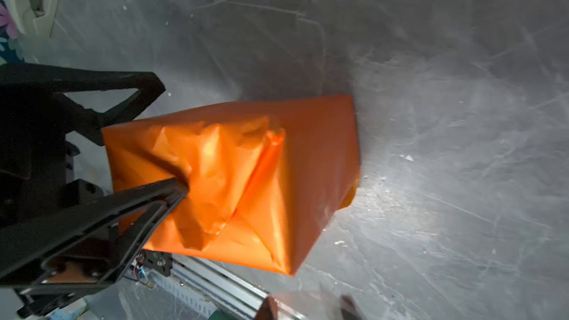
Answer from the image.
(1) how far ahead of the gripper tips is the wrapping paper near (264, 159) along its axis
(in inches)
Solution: 1.2 in
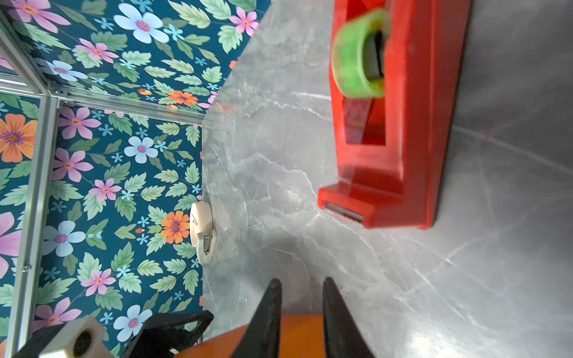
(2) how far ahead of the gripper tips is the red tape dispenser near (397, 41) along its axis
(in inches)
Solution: 2.1 in
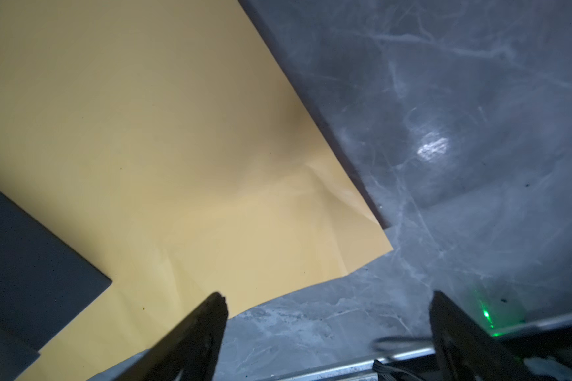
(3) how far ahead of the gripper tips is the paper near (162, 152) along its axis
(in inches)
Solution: 2.4 in
